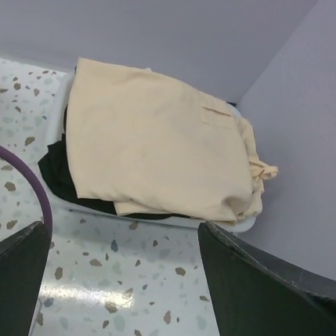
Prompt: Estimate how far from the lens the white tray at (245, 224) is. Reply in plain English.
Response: From the viewpoint of this photo, the white tray at (245, 224) is 18.9 in away.

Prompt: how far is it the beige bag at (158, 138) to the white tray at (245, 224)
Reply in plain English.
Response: The beige bag at (158, 138) and the white tray at (245, 224) are 7.6 in apart.

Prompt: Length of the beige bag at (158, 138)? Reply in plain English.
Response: Measured along its longest side, the beige bag at (158, 138) is about 14.4 in.

